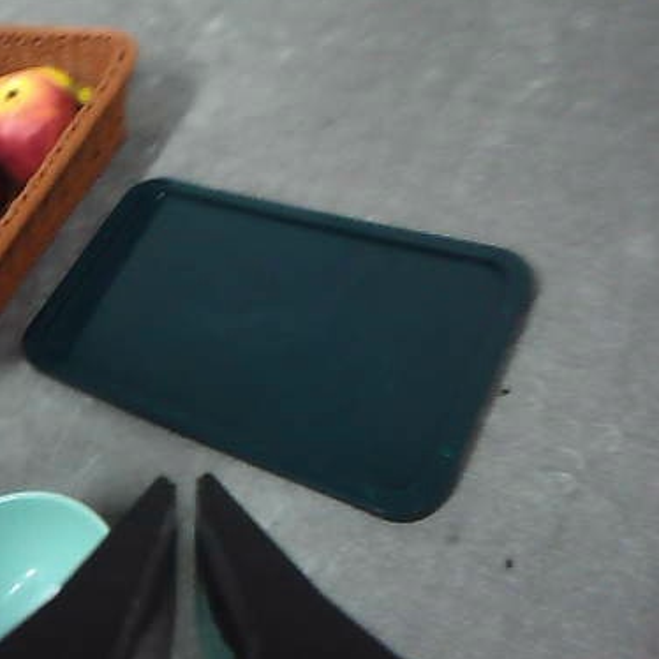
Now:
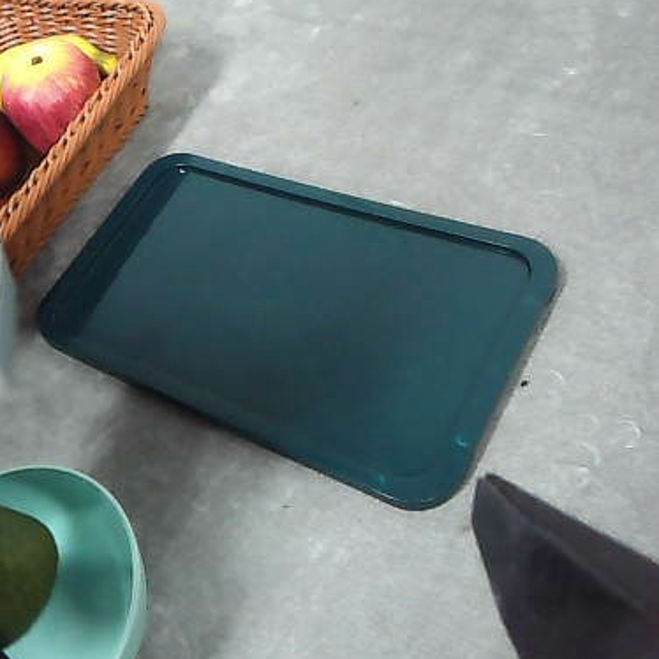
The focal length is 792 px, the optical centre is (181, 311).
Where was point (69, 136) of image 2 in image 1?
[47, 166]
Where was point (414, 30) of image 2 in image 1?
[382, 50]
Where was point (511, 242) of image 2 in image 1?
[486, 253]
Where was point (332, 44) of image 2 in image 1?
[302, 67]
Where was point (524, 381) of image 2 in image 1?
[505, 390]
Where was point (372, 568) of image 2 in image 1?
[364, 581]
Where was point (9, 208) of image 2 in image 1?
out of view
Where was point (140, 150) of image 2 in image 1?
[119, 177]
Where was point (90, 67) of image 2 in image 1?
[65, 99]
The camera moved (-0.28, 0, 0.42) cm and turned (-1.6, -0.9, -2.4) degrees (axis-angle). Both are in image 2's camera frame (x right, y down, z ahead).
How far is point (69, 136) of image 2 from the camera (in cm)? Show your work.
In image 1: (47, 166)
Lens distortion: small
Without the rotation = (47, 166) rotated by (1.6, 0.9, 2.4) degrees = (66, 138)
Disparity in x = 66 − 69 = -3 px, too small to triangulate
Depth ≈ 49.6 cm
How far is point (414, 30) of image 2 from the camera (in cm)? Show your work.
In image 1: (382, 50)
Lens distortion: small
Without the rotation = (382, 50) rotated by (1.6, 0.9, 2.4) degrees = (409, 33)
Disparity in x = 409 − 414 = -5 px, too small to triangulate
Depth ≈ 55.3 cm
